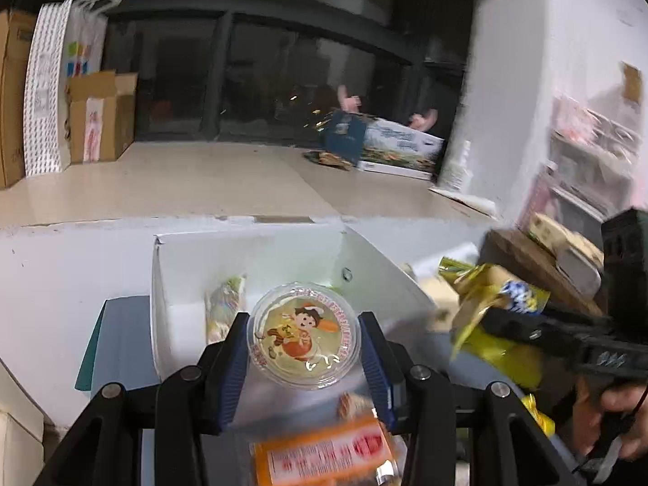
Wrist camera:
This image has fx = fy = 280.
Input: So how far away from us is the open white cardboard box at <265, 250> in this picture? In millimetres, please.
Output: 395 millimetres
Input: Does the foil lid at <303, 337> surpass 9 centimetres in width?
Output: no
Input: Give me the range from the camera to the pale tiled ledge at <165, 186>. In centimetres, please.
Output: 42.7 centimetres
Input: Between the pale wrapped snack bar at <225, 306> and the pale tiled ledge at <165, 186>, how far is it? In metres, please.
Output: 0.245 metres
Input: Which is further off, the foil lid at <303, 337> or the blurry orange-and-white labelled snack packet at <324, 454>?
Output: the blurry orange-and-white labelled snack packet
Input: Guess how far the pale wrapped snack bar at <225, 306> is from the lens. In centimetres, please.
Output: 33.2 centimetres
